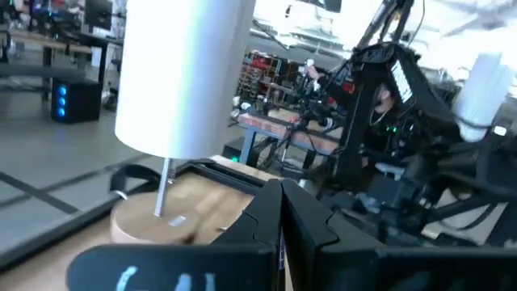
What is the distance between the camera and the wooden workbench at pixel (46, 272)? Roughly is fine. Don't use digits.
thirty-three centimetres
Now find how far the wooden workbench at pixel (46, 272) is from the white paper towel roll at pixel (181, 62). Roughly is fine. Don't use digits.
thirty-two centimetres
